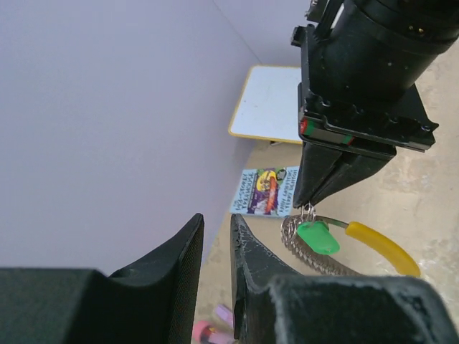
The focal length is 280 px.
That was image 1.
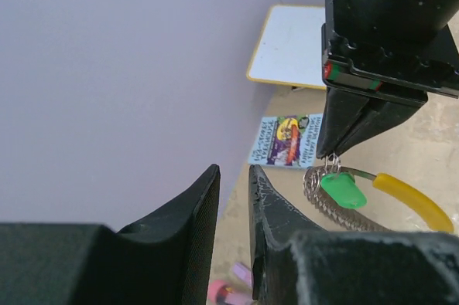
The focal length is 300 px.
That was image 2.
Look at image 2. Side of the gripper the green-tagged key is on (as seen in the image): right
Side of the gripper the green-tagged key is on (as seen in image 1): right
